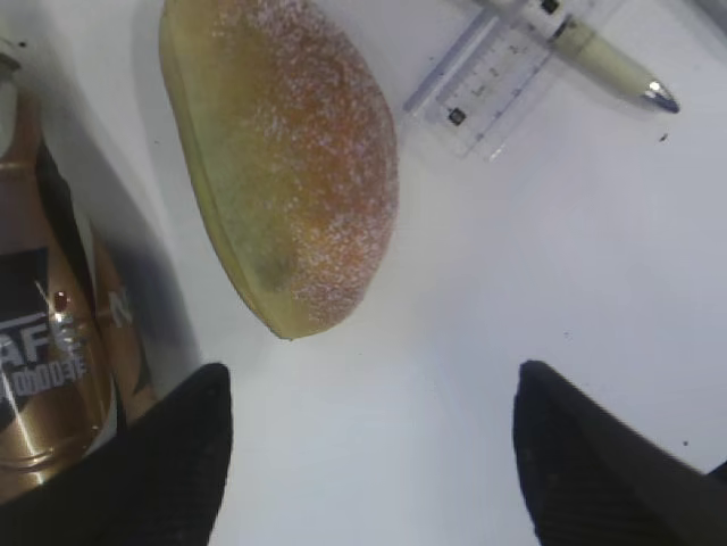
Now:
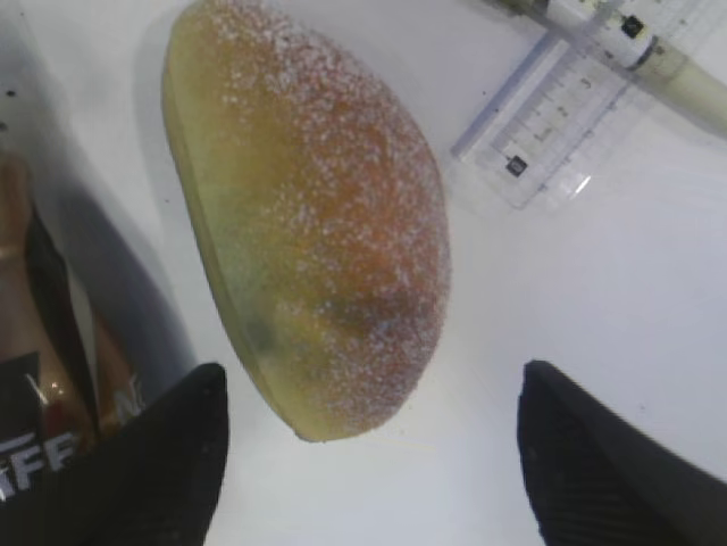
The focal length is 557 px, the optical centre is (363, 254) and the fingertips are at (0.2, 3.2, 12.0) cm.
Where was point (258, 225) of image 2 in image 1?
[239, 136]
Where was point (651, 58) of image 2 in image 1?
[565, 31]
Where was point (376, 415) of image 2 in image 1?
[335, 305]
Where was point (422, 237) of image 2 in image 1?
[371, 148]
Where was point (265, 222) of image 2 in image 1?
[244, 132]
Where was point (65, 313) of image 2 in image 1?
[68, 222]
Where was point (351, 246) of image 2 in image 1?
[314, 150]
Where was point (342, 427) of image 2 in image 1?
[307, 316]
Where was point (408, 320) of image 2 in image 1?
[360, 216]
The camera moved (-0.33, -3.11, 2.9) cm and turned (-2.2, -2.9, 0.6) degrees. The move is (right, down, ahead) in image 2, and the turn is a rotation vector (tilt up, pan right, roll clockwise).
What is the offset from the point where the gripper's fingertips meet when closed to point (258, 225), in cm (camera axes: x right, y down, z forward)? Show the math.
Match in image 1: (239, 136)
Lens distortion: small
Corrected for the turn = (239, 136) rotated by (2.2, 2.9, -0.6) degrees = (266, 116)
Parallax in y = 116 - 225 = -109 px
Pixels from centre = 116 - 254 = -138 px
Depth = (focal length * move down - pixels from centre * move ahead) / parallax = (557 * (-3.11) - (-138) * 2.9) / (-109) = (-1732.27 - (-400.2)) / (-109) = -1332.07 / (-109) = 12.2 cm
Right of the camera = (x - centre x) * depth / focal length = (258 - 363) * 12.2 / 557 = -2.3 cm
Down from the camera = (y - centre y) * depth / focal length = (225 - 254) * 12.2 / 557 = -0.6 cm
From the fingertips = (right, down, depth) - fingertips = (-2.3, -0.6, 12.2) - (0.2, 3.2, 12.0) = (-2.5, -3.8, 0.2) cm
Between the fingers? no
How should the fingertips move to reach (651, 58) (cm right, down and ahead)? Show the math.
Match in image 1: (565, 31)
Lens distortion: small
Corrected for the turn = (565, 31) rotated by (2.2, 2.9, -0.6) degrees = (599, -1)
Parallax in y = -1 - 58 = -59 px
Pixels from centre = -1 - 254 = -255 px
Depth = (focal length * move down - pixels from centre * move ahead) / parallax = (557 * (-3.11) - (-255) * 2.9) / (-59) = (-1732.27 - (-739.5)) / (-59) = -992.77 / (-59) = 16.8 cm
Right of the camera = (x - centre x) * depth / focal length = (651 - 363) * 16.8 / 557 = 8.7 cm
Down from the camera = (y - centre y) * depth / focal length = (58 - 254) * 16.8 / 557 = -5.9 cm
From the fingertips = (right, down, depth) - fingertips = (8.7, -5.9, 16.8) - (0.2, 3.2, 12.0) = (8.5, -9.1, 4.8) cm
Between the fingers? no
